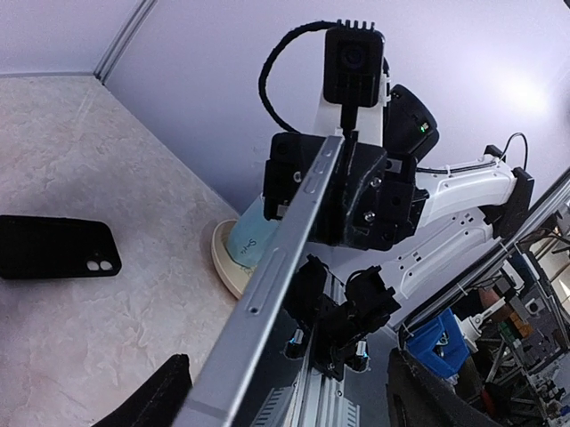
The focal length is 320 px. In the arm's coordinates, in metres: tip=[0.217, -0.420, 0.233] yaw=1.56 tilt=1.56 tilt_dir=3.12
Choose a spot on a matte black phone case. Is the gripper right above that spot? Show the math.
Matte black phone case: pixel (40, 248)
Where the gripper would land: below the image
Offset right in the image ≈ -0.160 m
Offset up in the image ≈ 0.158 m
Image right, in the arm's axes = (cos(yaw), sin(yaw)) = (cos(1.56), sin(1.56)) = (0.011, 1.000)
Image up, in the arm's axes = (-sin(yaw), cos(yaw)) = (-1.000, 0.011)
Move = offset right × image right + offset up × image up = -0.160 × (0.011, 1.000) + 0.158 × (-1.000, 0.011) = (-0.160, -0.158) m
Target = tip + move = (0.217, -0.420) + (-0.160, -0.158) = (0.057, -0.578) m
Length of the move = √((-0.160)² + (-0.158)²) = 0.225 m
Lined up (within 0.02 m)? 0.225 ≥ 0.02, so no
